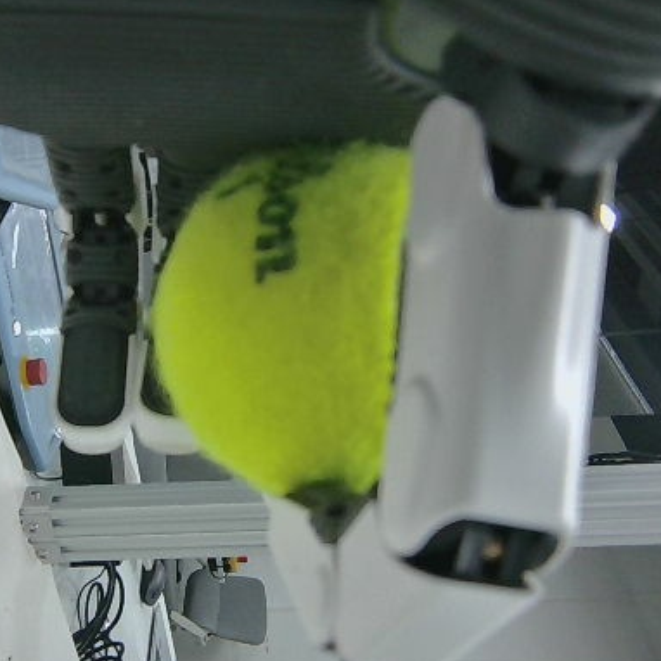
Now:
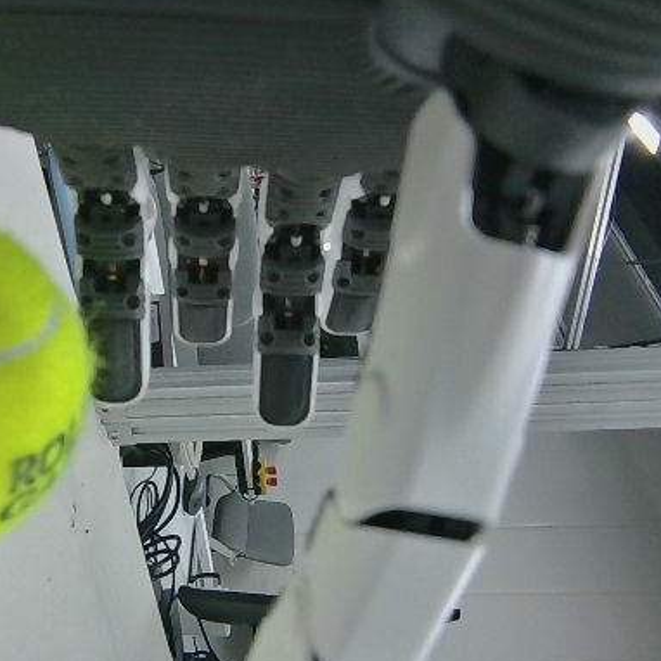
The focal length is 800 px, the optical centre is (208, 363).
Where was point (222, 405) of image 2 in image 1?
[151, 525]
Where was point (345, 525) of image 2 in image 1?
on the gripper
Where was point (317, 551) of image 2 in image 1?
on the gripper
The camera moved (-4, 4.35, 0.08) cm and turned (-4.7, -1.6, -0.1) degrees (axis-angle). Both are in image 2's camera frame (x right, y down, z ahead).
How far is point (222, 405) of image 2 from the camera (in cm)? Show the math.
Match in image 1: (151, 525)
Lens distortion: small
With the camera's turn undone = (151, 525) rotated by (4.7, 1.6, 0.1) degrees = (174, 457)
Parallax in y = 457 - 405 = 52 px
Pixels from centre = 457 - 363 = 94 px
Depth = (focal length * move down - pixels from centre * move ahead) / parallax = (800 * 4.35 - 94 * 0.08) / 52 = (3480 - 7.52) / 52 = 3472.48 / 52 = 66.8 cm
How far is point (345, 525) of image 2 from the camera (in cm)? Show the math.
Match in image 1: it moves with the camera, so can't triangulate
Depth: about 9.3 cm
